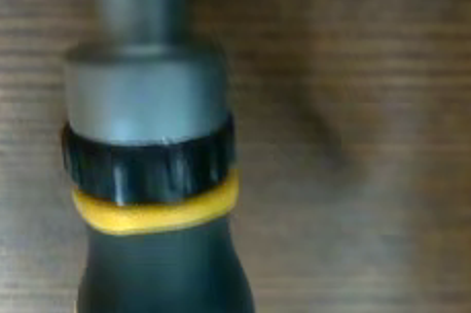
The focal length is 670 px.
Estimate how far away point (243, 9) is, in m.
0.099
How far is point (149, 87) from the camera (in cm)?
8.2
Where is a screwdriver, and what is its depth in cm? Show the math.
Location: (165, 311)
Opposite edges: (76, 184), (236, 173)
Size in pixels = sqrt((236 - 76)^2 + (184 - 173)^2) = 160 px
Physical size: about 2.2 cm
Depth = focal length * physical size / size in pixels = 670 * 2.2 / 160 = 9.2 cm
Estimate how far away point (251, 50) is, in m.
0.102
